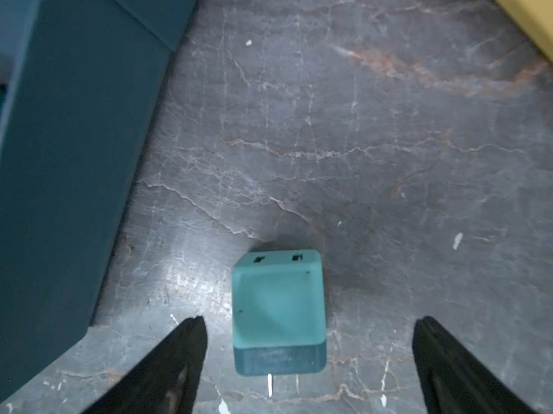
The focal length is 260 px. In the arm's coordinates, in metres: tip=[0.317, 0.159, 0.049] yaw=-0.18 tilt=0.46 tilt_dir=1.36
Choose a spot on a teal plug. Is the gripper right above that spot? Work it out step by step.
Teal plug: pixel (280, 329)
Where the gripper would land: (310, 310)
Error right in the picture ≈ -0.013 m
Error up in the picture ≈ -0.007 m
Picture right, in the arm's axes = (cos(yaw), sin(yaw)) = (cos(-0.18), sin(-0.18)) = (0.984, -0.179)
Picture up, in the arm's axes = (-sin(yaw), cos(yaw)) = (0.179, 0.984)
Move = error right * picture right + error up * picture up = -0.013 * (0.984, -0.179) + (-0.007) * (0.179, 0.984) = (-0.014, -0.005) m
New position = tip + move = (0.317, 0.159) + (-0.014, -0.005) = (0.303, 0.154) m
Distance to move = sqrt((-0.014)^2 + (-0.005)^2) = 0.015 m
Lined up (within 0.02 m)? 0.015 < 0.02, so yes
